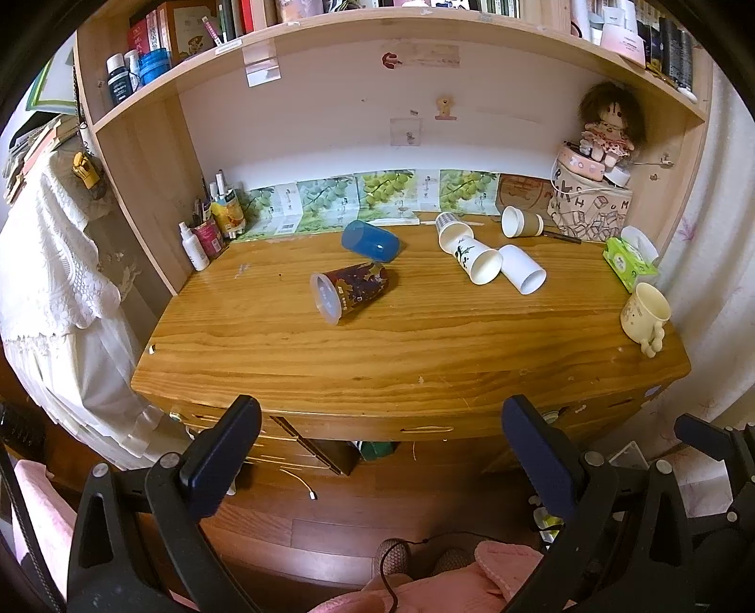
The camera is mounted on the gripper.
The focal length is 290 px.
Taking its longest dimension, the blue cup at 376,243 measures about 11.7cm.
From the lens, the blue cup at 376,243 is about 55.0cm away.
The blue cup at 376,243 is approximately 6.6cm in width.
